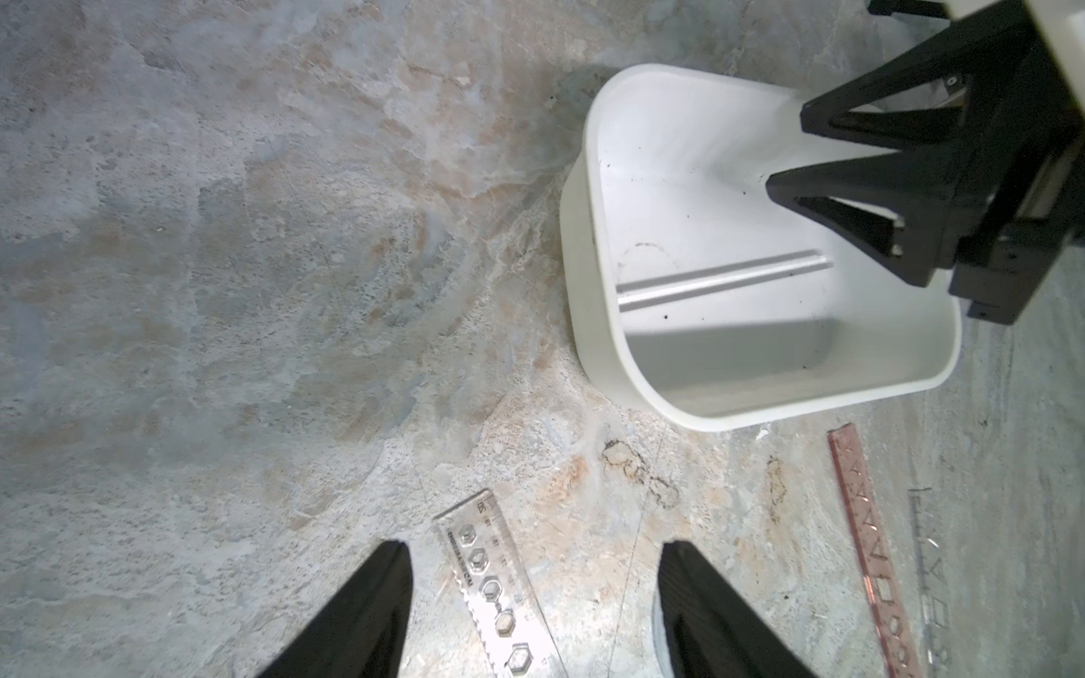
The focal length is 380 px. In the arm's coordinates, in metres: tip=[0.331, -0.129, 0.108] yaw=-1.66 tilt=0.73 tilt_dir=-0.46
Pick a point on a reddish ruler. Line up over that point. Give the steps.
Reddish ruler: pixel (860, 507)
Going straight down, the gripper lands at: (473, 494)
Gap right in the image ≈ 0.280 m
Gap up in the image ≈ -0.023 m
Image right, in the arm's axes = (cos(yaw), sin(yaw)) = (cos(-1.66), sin(-1.66)) = (-0.089, -0.996)
Image up, in the arm's axes = (-sin(yaw), cos(yaw)) = (0.996, -0.089)
Move = gap right × image right + gap up × image up = 0.280 × (-0.089, -0.996) + (-0.023) × (0.996, -0.089) = (-0.048, -0.277) m
Target = tip + move = (0.331, -0.129) + (-0.048, -0.277) = (0.283, -0.406) m
Distance to move = √((-0.048)² + (-0.277)²) = 0.281 m
Lined up to begin with (within 0.02 m)? 0.281 ≥ 0.02, so no
